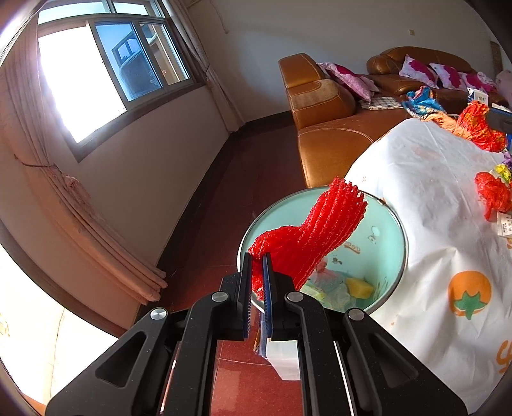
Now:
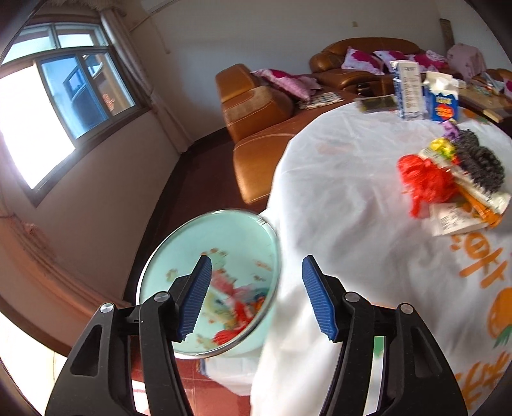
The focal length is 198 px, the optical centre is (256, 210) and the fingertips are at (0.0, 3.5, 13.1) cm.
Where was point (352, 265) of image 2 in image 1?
[461, 244]
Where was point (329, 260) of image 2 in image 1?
[449, 238]
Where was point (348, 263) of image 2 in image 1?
[459, 242]
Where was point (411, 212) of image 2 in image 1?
[485, 215]
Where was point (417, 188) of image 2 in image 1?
[490, 198]
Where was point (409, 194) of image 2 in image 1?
[482, 202]
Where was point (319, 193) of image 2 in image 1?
[427, 187]
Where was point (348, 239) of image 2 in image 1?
[455, 225]
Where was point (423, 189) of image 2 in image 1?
[495, 199]
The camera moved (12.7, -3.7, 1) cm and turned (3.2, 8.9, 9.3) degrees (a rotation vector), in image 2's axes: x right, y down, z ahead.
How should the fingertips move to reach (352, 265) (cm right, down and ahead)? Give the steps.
Same point in image 1: (461, 244)
Lens distortion: too large to triangulate
Depth ≈ 14.4 cm
Right of the camera ≈ 7.9 cm
Down from the camera ≈ 4.5 cm
From the fingertips = (right, down, depth) - fingertips = (7.9, 4.5, 14.4) - (0.0, 3.5, 13.1) = (7.9, 1.0, 1.3) cm
Would the fingertips close on that exact spot? no
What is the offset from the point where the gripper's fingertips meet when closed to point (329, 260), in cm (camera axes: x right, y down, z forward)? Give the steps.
Same point in image 1: (449, 238)
Lens distortion: too large to triangulate
Depth ≈ 15.5 cm
Right of the camera ≈ 6.1 cm
Down from the camera ≈ 4.2 cm
From the fingertips = (right, down, depth) - fingertips = (6.1, 4.2, 15.5) - (0.0, 3.5, 13.1) = (6.1, 0.7, 2.4) cm
Would the fingertips close on that exact spot? no
